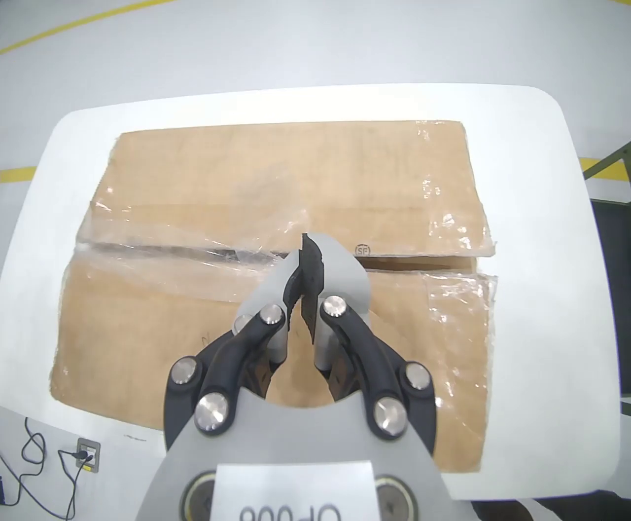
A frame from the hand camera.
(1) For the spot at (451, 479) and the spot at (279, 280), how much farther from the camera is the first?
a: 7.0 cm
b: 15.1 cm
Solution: b: 15.1 cm
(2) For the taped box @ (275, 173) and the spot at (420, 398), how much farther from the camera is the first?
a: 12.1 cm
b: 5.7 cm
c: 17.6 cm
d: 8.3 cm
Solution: a: 12.1 cm
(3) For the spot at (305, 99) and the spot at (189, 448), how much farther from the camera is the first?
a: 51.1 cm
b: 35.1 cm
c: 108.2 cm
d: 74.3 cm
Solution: b: 35.1 cm
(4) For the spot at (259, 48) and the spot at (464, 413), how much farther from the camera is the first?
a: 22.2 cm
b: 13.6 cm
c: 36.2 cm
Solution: c: 36.2 cm
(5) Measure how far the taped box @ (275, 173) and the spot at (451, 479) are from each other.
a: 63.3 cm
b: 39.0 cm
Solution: b: 39.0 cm
